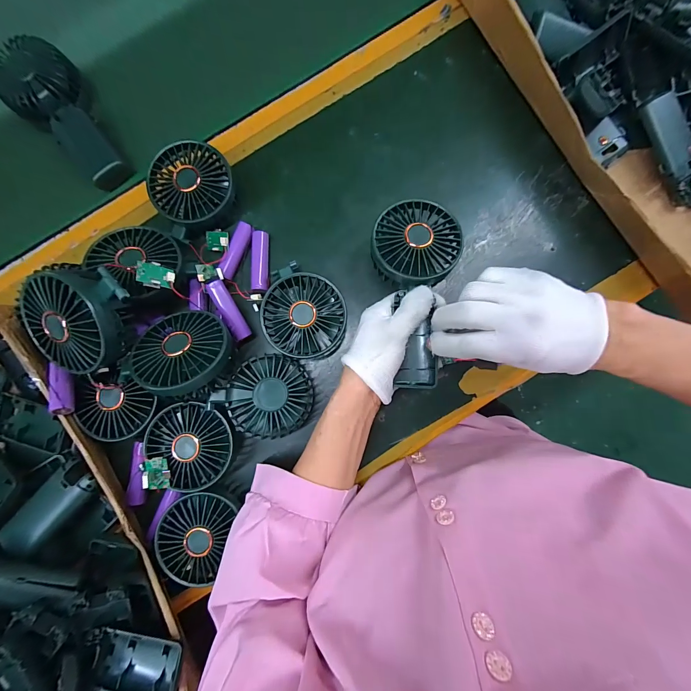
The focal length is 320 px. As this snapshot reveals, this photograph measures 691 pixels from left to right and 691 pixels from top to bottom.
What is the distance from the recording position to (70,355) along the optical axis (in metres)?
0.27

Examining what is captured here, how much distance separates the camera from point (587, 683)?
0.15m

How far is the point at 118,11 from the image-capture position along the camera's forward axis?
1.849 feet

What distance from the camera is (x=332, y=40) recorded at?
554 mm

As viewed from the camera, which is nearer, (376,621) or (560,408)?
(376,621)

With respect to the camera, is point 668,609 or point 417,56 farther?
point 417,56

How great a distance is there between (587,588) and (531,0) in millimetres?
534

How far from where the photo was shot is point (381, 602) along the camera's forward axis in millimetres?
212

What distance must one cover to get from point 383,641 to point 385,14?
827 millimetres

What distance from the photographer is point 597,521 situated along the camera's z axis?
0.671ft

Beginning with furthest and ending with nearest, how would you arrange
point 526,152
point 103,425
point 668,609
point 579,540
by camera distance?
1. point 526,152
2. point 103,425
3. point 579,540
4. point 668,609

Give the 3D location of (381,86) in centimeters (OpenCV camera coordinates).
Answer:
(4.3, -31.0, 38.0)

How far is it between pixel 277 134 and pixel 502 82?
0.904 ft

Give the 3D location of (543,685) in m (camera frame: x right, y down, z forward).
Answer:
(0.099, 0.169, 0.157)

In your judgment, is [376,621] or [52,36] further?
[52,36]

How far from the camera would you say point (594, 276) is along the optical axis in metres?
0.37

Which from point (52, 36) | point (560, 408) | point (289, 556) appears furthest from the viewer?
point (560, 408)

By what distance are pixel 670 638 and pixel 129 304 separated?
16.50 inches

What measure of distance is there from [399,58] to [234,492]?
0.54m

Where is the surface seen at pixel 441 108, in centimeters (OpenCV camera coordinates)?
(11.5, -28.4, 37.9)

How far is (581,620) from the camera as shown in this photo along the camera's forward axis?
0.579 ft

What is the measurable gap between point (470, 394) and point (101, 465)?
1.278 ft

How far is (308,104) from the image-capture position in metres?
0.37
